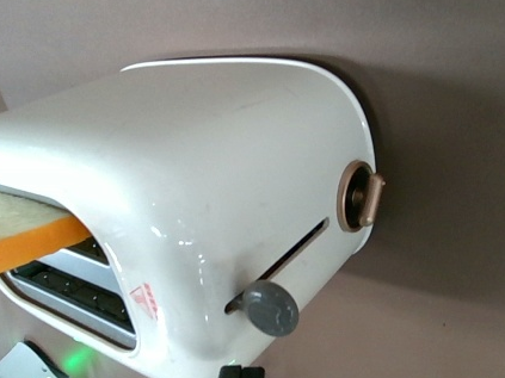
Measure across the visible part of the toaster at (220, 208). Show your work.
Actual size ≈ 25.2 cm
Opposite edges: (2, 289), (373, 153)
Size in the image = √((373 - 2)² + (289 - 153)²) = 395 px
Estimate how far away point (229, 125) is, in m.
0.202
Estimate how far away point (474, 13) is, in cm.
21.7
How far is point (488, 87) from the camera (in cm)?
22.8
